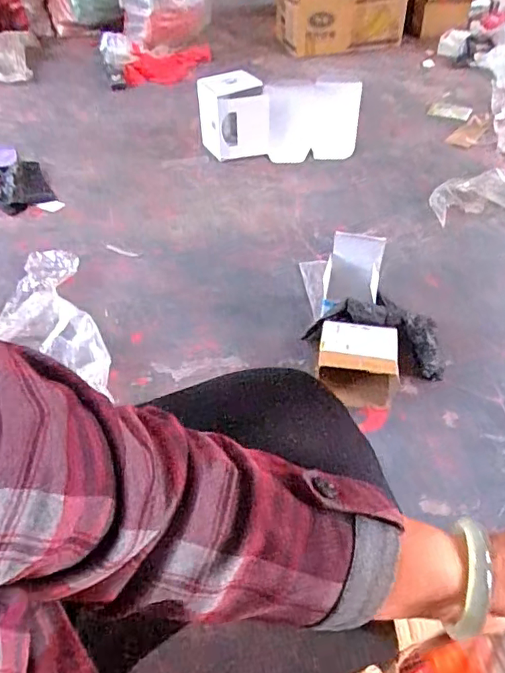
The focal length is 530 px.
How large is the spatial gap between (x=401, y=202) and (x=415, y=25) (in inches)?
45.26

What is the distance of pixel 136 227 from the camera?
135.7 cm

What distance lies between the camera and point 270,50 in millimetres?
1898

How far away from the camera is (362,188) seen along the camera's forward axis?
1.35 meters

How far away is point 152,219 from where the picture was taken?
53.79 inches

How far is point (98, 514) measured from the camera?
0.24 m

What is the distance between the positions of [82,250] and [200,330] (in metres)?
0.45

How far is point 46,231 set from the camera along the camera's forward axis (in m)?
1.44

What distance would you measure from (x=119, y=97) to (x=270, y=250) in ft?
3.85

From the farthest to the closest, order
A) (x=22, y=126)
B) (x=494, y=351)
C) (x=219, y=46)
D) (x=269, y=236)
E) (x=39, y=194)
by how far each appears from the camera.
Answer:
(x=219, y=46)
(x=22, y=126)
(x=39, y=194)
(x=269, y=236)
(x=494, y=351)

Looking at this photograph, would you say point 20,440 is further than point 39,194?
No

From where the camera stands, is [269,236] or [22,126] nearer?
[269,236]

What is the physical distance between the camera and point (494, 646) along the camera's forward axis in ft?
1.26

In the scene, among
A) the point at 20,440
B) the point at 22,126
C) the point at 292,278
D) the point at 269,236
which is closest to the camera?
the point at 20,440

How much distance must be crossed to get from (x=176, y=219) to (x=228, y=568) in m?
1.17

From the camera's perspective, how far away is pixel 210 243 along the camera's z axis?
1.28 m

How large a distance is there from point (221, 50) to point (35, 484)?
6.873 ft

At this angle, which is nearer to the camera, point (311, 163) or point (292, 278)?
point (292, 278)

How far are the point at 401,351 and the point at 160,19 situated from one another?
1.80 meters

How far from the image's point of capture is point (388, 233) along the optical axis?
126.0cm

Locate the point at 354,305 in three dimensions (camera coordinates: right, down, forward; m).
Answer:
(0.183, -0.056, 0.940)

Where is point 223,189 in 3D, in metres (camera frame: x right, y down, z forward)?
(-0.080, -0.401, 1.437)

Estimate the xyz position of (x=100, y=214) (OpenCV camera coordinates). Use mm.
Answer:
(-406, -325, 1401)
